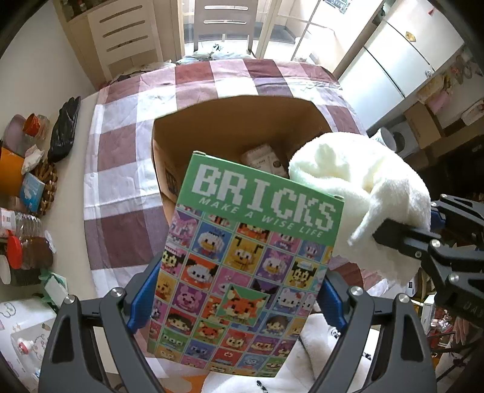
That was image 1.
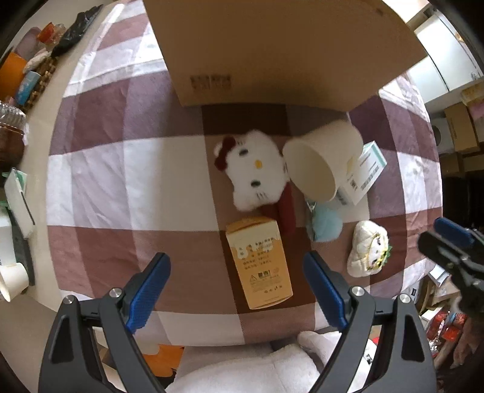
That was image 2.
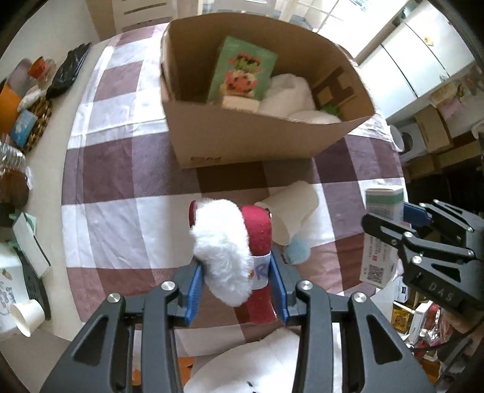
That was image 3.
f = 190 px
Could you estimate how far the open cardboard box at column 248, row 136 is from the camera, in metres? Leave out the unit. 0.177
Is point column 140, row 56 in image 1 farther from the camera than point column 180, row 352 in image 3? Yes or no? Yes.
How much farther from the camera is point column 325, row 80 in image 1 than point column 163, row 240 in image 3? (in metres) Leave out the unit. 0.229
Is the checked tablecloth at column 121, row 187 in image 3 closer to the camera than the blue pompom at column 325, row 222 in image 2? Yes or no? No.
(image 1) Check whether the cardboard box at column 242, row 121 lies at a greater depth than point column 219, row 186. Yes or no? Yes.
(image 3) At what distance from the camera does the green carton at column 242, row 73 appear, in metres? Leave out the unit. 0.203
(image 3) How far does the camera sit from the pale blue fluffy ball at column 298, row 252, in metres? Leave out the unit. 0.248
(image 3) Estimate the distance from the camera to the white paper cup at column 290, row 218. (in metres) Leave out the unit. 0.218
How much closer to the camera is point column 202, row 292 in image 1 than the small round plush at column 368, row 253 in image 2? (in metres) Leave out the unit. 0.102
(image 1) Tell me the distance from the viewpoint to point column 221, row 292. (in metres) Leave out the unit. 0.081
